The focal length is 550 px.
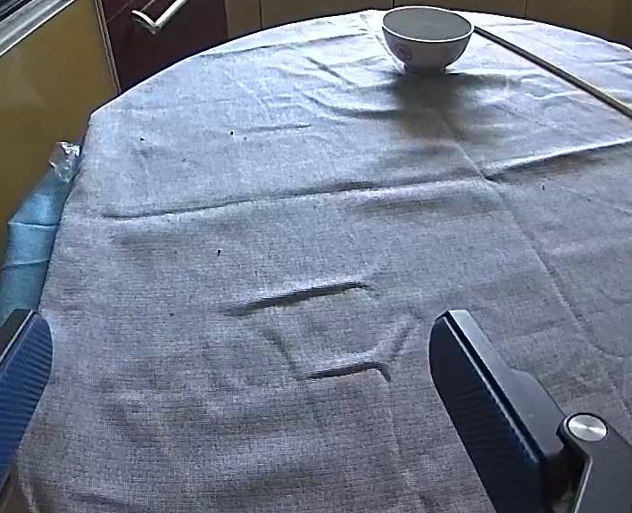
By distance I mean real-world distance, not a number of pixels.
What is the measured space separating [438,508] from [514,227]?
251 millimetres

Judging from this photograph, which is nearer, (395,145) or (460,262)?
(460,262)

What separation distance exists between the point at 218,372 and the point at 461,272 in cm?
19.6

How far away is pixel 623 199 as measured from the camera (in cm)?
46.9

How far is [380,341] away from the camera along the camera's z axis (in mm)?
375

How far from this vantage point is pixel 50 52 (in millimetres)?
598

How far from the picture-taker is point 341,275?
16.41 inches

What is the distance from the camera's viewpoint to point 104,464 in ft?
0.997

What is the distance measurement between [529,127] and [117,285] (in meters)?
0.445

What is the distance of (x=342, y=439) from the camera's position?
324 mm

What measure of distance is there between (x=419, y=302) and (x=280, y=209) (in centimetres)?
14.9

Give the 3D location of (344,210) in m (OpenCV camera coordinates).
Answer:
(0.024, -0.038, 0.469)

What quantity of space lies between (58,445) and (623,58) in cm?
82.8

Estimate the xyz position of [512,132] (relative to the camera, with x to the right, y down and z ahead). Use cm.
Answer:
(21.2, -12.4, 54.8)

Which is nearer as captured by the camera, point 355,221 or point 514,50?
point 355,221

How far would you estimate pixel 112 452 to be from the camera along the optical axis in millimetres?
310

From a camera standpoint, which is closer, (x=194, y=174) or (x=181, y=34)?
(x=194, y=174)

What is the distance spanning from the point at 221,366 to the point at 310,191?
19.1 centimetres

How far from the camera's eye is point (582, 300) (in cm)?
39.1

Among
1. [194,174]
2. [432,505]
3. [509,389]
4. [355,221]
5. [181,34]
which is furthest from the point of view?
[181,34]

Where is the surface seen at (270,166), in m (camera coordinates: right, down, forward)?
(-0.043, -0.085, 0.514)

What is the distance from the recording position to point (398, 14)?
64.8cm

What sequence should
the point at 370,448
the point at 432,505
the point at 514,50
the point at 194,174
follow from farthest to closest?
the point at 514,50 > the point at 194,174 > the point at 370,448 > the point at 432,505
